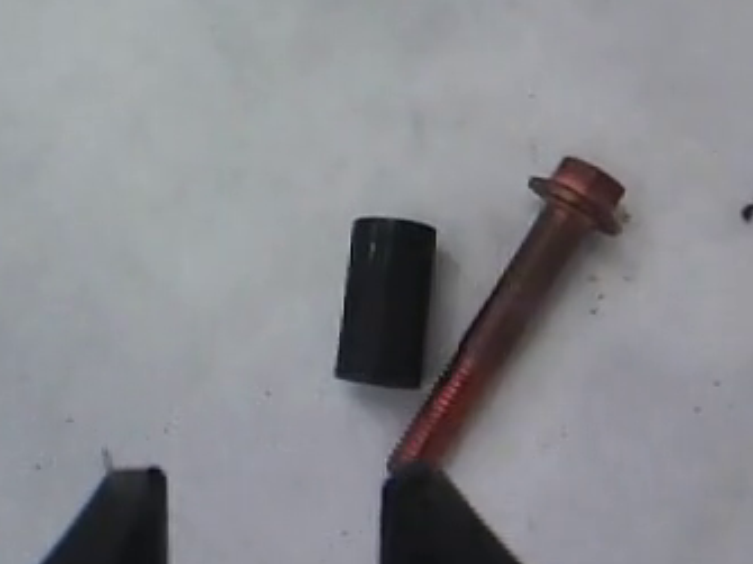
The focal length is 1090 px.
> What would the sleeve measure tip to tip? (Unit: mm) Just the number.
34
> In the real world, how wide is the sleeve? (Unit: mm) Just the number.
18
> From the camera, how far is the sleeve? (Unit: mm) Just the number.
224
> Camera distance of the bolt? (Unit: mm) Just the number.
223
